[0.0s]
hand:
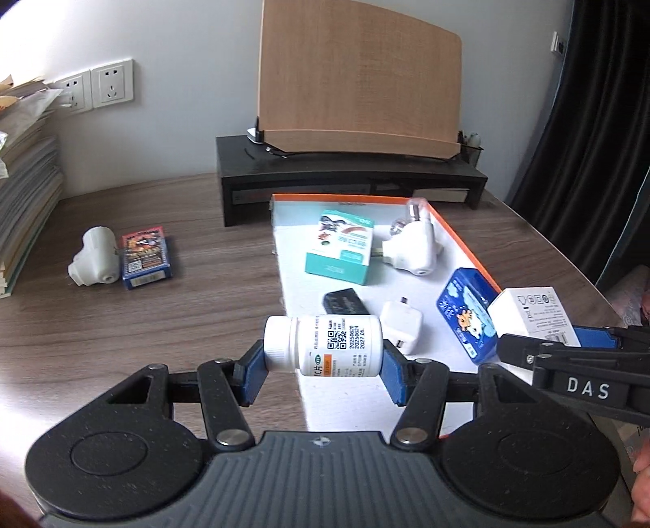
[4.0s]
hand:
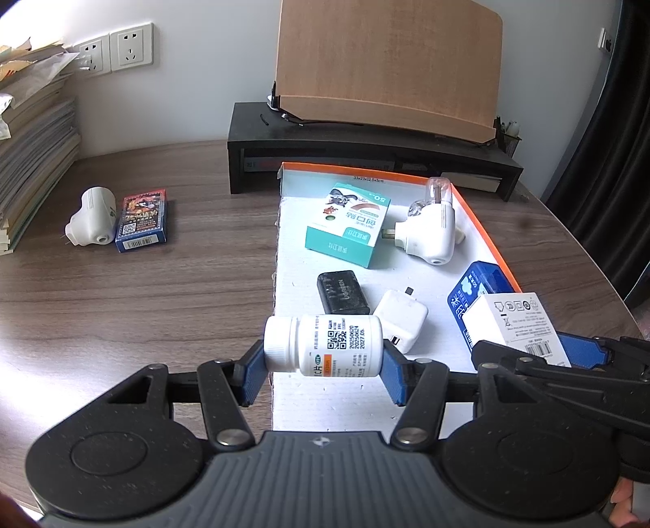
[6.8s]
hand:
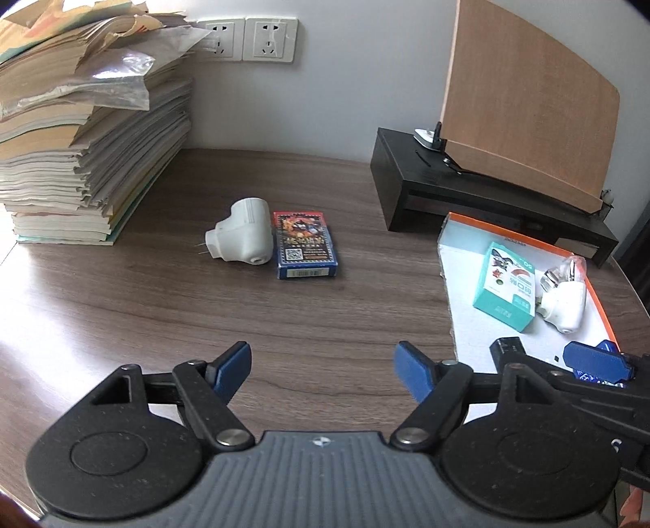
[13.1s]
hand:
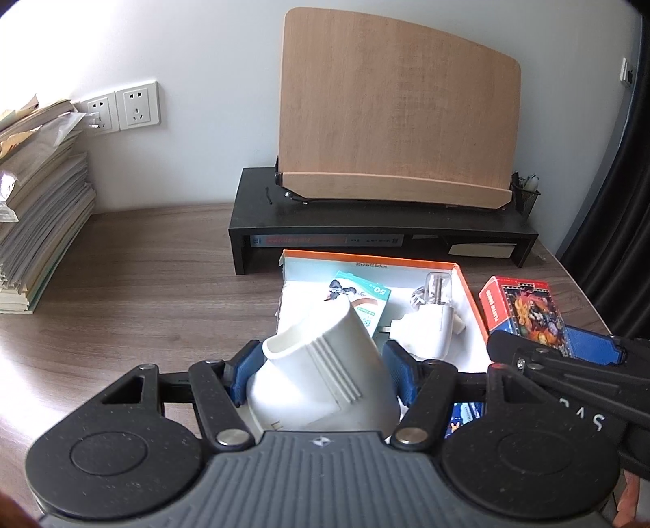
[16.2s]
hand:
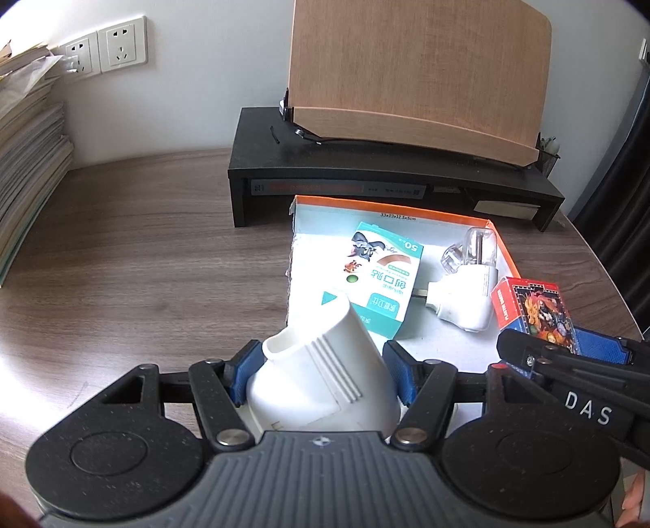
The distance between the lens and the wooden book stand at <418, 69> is 28.9 centimeters.
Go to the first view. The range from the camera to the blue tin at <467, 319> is 27.9 centimeters.
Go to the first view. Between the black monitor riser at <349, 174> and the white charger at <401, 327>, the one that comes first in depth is the white charger.
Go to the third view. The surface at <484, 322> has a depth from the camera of 29.0 centimeters.
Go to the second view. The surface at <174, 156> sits 44.3 centimeters from the camera.
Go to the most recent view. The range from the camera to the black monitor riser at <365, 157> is 31.4 centimeters.
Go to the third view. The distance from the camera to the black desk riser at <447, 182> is 34.2 centimeters.
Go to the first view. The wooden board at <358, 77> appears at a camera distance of 40.5 centimeters.
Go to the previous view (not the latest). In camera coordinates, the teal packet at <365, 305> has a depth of 33.0 centimeters.
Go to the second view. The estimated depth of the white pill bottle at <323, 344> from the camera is 13.3 centimeters.
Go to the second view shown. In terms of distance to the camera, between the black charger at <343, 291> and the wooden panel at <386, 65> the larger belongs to the wooden panel.
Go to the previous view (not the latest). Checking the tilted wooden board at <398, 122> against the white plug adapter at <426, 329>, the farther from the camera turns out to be the tilted wooden board.
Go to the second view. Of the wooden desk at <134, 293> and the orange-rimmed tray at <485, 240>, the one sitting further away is the orange-rimmed tray.
